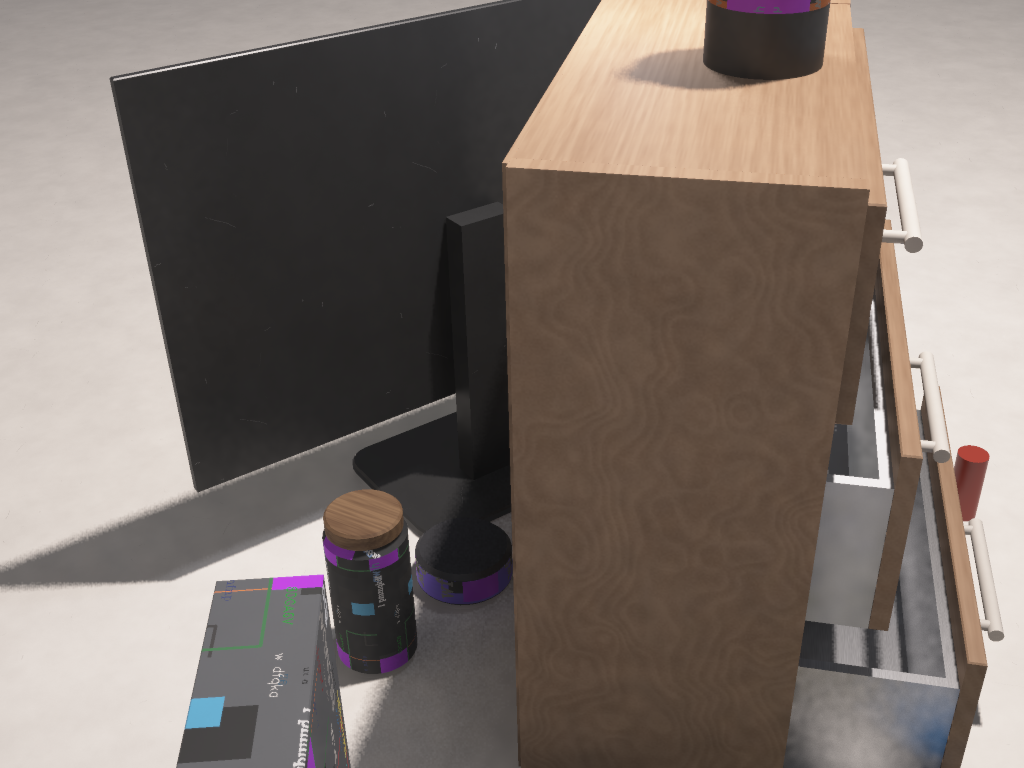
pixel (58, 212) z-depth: 175.0 centimeters
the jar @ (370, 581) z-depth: 87.7 centimeters
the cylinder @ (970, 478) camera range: 105.8 centimeters
